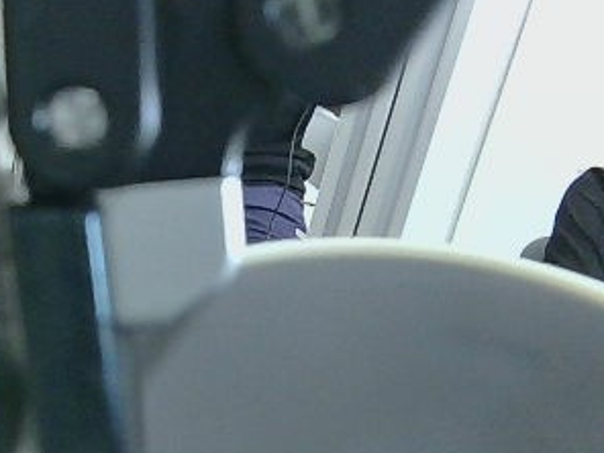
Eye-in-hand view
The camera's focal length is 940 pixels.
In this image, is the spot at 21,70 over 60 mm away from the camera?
Yes.
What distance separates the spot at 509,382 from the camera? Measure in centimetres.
14.3 cm.
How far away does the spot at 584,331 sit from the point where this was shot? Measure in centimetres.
13.4 cm.
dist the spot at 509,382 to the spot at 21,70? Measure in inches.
3.6 in.
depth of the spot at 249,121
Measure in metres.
0.087 m.
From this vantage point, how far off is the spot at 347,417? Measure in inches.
6.0 in.
